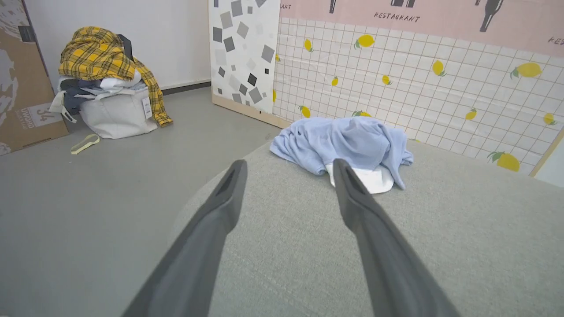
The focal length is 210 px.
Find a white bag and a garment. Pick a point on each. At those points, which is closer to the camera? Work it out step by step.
White bag: at (117, 116), depth ≈ 110.8 cm
Garment: at (347, 143), depth ≈ 36.2 cm
Compare the depths: 36.2 < 110.8
Closer to the camera: garment
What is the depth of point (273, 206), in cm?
32.1
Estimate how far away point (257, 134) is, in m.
1.33
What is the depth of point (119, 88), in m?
1.02
